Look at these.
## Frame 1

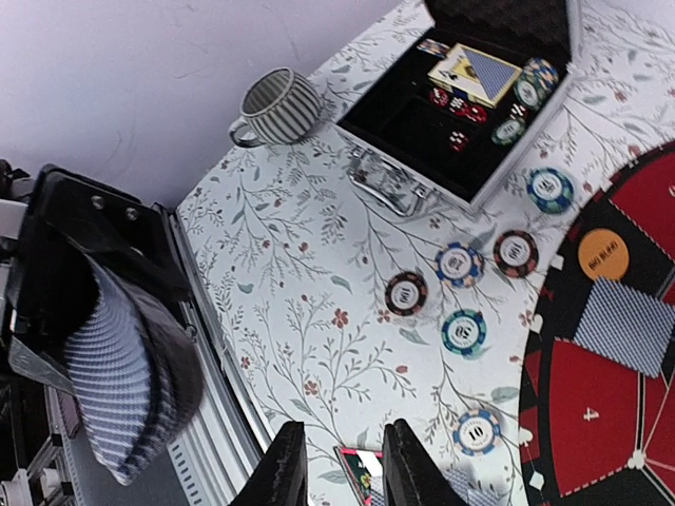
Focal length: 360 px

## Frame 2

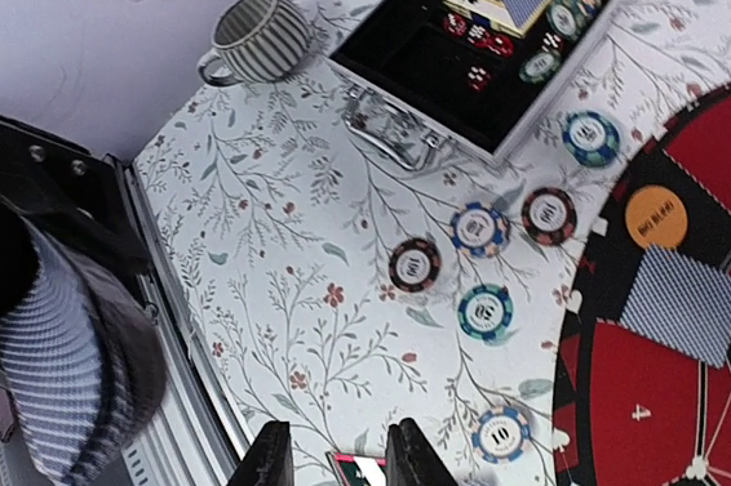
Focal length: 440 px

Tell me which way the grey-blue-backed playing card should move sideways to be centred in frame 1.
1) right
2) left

2)

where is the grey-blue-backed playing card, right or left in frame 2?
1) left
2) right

2)

